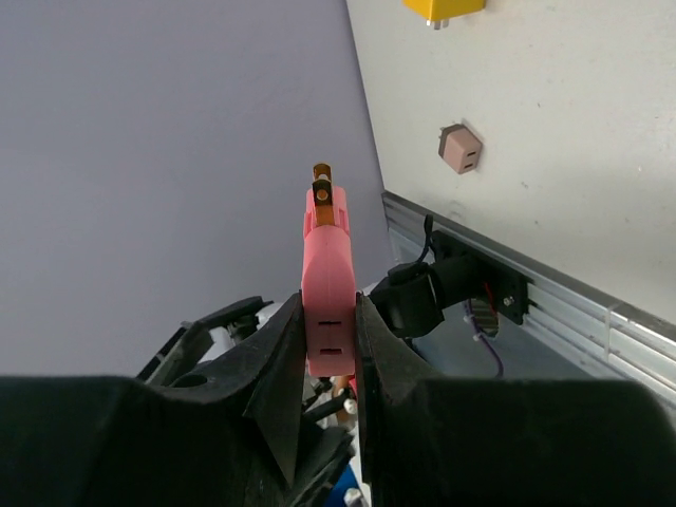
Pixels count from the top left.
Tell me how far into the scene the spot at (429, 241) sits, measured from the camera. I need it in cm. Its depth is about 63.6 centimeters.
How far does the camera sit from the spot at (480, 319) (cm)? The spot at (480, 319) sits about 60.2 centimeters away.
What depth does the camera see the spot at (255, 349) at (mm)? Around 93 millimeters.
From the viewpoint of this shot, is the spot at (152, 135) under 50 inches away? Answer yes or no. Yes
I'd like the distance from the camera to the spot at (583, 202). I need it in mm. The depth is 361 millimeters.
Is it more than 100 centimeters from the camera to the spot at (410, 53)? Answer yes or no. No
